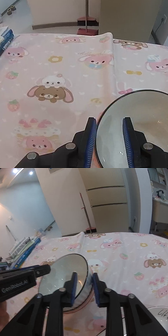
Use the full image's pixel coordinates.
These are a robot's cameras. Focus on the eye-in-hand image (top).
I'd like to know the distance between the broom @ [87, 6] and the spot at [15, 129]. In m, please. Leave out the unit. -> 1.292
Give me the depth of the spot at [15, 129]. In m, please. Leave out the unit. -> 0.211
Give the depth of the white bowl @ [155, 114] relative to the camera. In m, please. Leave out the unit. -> 0.145
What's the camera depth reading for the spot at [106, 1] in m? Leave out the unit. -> 0.891
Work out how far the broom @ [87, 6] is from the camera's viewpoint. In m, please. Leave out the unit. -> 1.168
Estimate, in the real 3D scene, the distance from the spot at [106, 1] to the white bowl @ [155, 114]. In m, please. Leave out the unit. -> 1.029
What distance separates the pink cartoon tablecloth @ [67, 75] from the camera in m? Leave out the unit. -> 0.273
